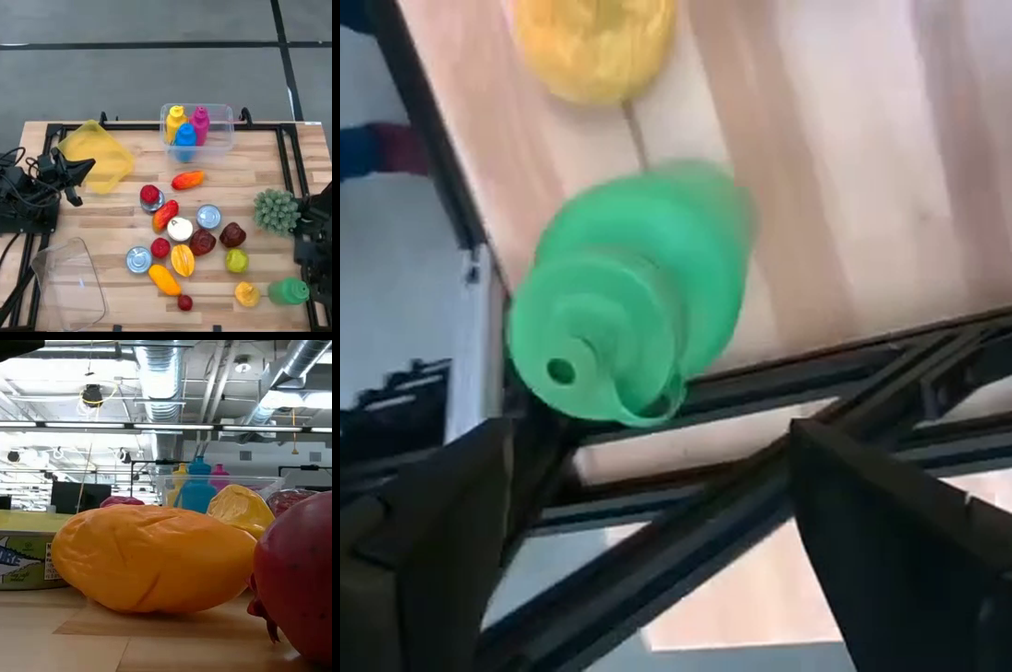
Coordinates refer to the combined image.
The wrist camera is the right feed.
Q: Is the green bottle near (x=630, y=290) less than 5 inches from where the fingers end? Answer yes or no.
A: yes
